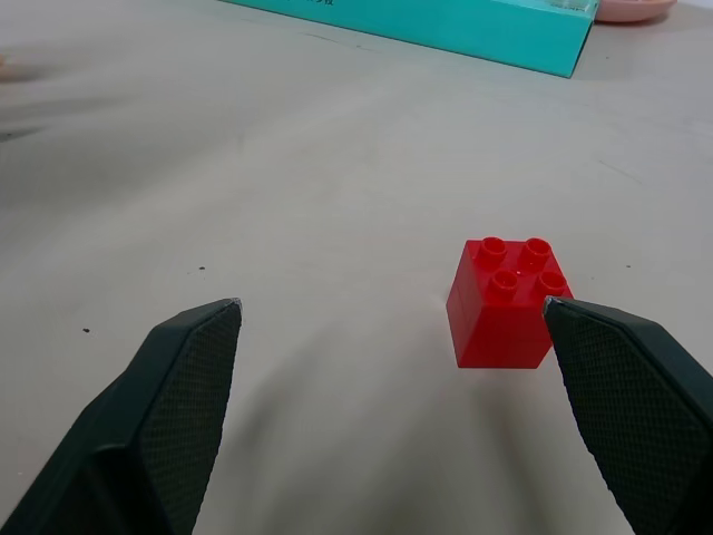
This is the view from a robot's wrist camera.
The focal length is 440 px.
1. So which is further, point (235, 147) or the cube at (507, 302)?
point (235, 147)
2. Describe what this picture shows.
Two dark gripper jaws reach over a pale surface towards a red toy block with studs on top, with part of a teal box and a pink object at the far edge.
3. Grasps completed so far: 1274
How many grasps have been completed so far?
So far, 1274 grasps have been completed.
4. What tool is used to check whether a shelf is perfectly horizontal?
A spirit level
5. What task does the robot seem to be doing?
Reaching to pick up a toy block
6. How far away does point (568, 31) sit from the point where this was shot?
33.8 cm
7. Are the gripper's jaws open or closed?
The gripper's jaws are open.
